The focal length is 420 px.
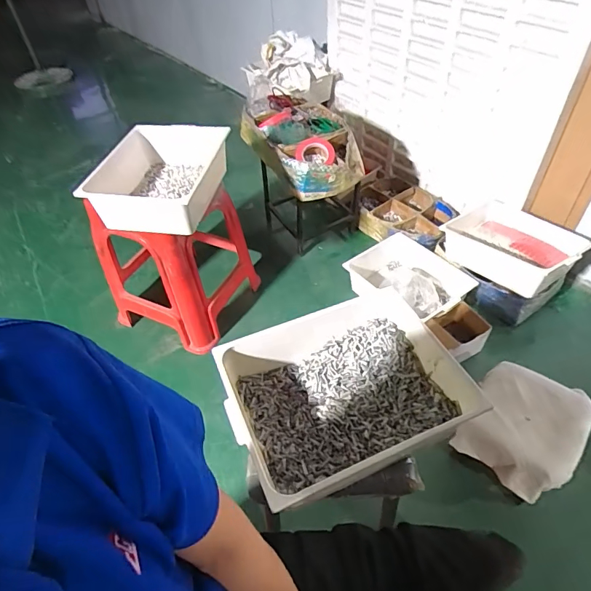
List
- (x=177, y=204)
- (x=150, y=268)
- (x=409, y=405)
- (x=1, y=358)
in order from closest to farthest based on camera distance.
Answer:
(x=1, y=358)
(x=409, y=405)
(x=177, y=204)
(x=150, y=268)

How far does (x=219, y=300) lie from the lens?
145.1 cm

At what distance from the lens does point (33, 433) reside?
0.702 feet

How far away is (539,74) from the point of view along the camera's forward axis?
126.1 cm

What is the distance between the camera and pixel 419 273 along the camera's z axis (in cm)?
153.0

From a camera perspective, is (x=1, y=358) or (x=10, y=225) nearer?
(x=1, y=358)

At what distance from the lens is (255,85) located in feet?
4.989

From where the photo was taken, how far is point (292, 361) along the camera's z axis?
2.616 feet

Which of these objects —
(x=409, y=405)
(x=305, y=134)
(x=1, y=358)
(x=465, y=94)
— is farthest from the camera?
(x=465, y=94)

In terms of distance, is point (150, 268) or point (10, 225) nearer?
point (150, 268)

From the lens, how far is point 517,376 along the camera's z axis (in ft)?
3.546

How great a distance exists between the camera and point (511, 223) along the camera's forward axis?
1452 mm

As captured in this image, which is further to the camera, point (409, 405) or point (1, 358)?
point (409, 405)

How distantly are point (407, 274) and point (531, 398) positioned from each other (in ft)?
2.069

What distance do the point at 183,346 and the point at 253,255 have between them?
501mm

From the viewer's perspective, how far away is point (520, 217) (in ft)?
4.698

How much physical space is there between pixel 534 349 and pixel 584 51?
2.841 feet

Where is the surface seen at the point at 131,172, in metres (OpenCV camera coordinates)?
(-0.464, -0.349, 1.198)

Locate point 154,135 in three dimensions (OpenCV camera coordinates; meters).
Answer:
(-0.403, -0.459, 1.213)

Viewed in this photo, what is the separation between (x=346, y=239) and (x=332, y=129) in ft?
1.581

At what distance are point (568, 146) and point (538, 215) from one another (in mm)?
246

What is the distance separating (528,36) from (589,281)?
817mm

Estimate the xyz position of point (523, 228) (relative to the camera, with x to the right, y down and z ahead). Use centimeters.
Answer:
(77.0, -22.7, 143.0)
